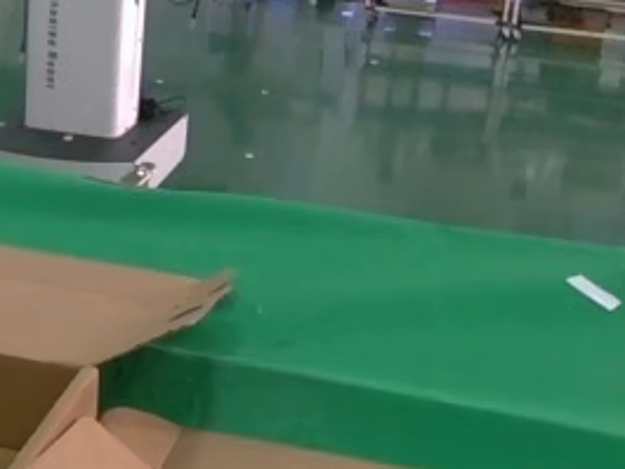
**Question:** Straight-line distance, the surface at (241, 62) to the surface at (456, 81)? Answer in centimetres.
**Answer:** Approximately 111.7 centimetres

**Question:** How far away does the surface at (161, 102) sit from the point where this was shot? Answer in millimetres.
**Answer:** Approximately 3703 millimetres

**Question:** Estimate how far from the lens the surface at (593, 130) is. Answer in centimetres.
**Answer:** Approximately 421.5 centimetres

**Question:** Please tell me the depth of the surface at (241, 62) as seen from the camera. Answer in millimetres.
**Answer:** Approximately 4722 millimetres

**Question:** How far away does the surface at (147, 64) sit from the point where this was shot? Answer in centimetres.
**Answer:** Approximately 452.7 centimetres

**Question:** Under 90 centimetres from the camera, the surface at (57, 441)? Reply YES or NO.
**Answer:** YES

